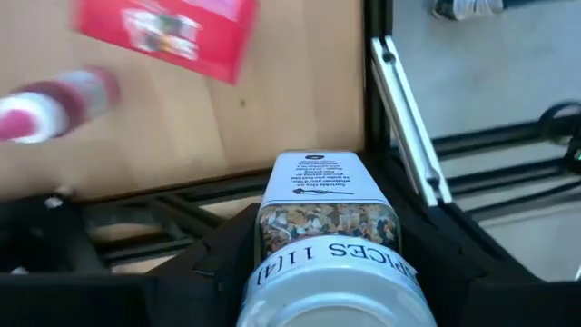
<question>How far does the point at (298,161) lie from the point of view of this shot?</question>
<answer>About 12.9 cm.</answer>
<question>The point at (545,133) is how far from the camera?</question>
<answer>About 31.5 cm.</answer>
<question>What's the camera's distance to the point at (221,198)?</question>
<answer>About 29.1 cm.</answer>
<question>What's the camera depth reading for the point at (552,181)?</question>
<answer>About 33.6 cm.</answer>
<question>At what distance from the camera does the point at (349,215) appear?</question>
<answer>About 8.3 cm.</answer>
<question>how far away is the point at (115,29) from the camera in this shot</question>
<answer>About 12.7 cm.</answer>
